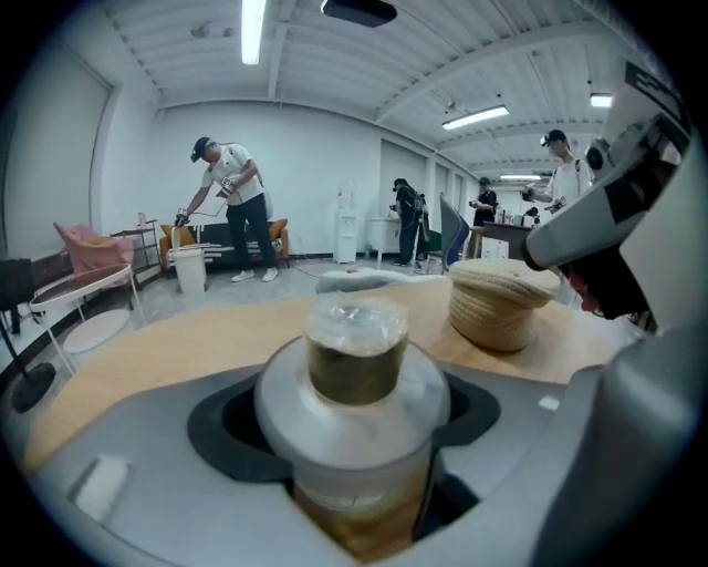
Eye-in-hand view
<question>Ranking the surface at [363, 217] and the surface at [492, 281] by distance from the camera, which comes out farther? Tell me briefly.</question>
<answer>The surface at [363, 217], it's more distant.</answer>
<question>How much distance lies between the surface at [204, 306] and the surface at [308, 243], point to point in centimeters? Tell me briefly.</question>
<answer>Around 208 centimetres.</answer>
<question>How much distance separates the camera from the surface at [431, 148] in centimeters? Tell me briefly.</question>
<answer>Somewhere near 325 centimetres.</answer>
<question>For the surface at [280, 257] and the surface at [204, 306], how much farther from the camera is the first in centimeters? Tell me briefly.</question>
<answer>By about 104 centimetres.</answer>
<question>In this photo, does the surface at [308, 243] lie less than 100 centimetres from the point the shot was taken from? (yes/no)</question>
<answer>No</answer>
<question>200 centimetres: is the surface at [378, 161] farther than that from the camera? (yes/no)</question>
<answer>Yes</answer>
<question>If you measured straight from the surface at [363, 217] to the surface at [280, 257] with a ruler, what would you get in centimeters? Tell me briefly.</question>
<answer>Roughly 189 centimetres in a straight line.</answer>
